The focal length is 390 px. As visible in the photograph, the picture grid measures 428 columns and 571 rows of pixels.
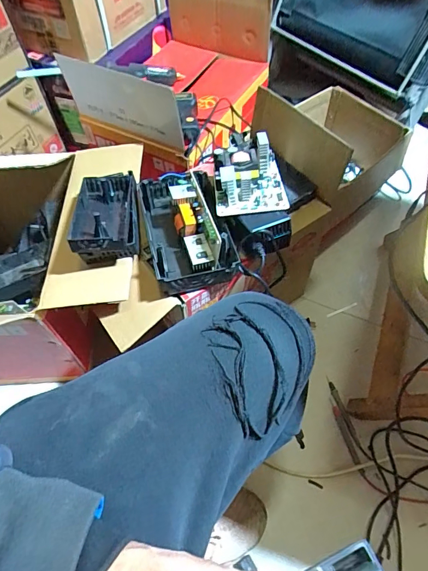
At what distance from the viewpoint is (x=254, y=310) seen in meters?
0.359

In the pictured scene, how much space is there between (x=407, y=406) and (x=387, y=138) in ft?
2.246

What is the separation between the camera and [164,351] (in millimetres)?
348

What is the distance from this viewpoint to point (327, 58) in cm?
102.1

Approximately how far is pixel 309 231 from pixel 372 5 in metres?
0.594

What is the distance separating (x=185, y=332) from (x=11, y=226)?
73.6 centimetres

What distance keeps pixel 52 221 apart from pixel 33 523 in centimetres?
70.2

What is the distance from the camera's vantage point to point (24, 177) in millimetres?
788

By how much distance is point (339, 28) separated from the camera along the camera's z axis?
95.3 centimetres

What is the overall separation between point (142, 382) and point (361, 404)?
0.513 meters

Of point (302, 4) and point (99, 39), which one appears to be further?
point (302, 4)

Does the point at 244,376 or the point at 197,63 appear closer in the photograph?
the point at 244,376

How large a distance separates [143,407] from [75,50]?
876mm

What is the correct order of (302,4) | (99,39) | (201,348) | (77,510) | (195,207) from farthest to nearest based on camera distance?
1. (302,4)
2. (99,39)
3. (195,207)
4. (201,348)
5. (77,510)

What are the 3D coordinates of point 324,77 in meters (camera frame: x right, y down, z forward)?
(0.304, -0.574, 1.082)

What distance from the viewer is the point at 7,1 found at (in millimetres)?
785

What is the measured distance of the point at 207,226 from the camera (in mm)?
583

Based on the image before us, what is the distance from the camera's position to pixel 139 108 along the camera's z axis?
0.813 m

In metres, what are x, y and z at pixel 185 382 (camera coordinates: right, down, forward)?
(-0.023, 0.080, 0.324)

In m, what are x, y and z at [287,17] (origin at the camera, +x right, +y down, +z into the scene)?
(0.195, -0.712, 1.038)

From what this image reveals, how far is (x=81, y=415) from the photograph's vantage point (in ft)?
1.043

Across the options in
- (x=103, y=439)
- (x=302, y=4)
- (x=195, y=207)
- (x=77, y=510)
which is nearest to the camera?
(x=77, y=510)

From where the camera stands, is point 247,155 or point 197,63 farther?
point 197,63
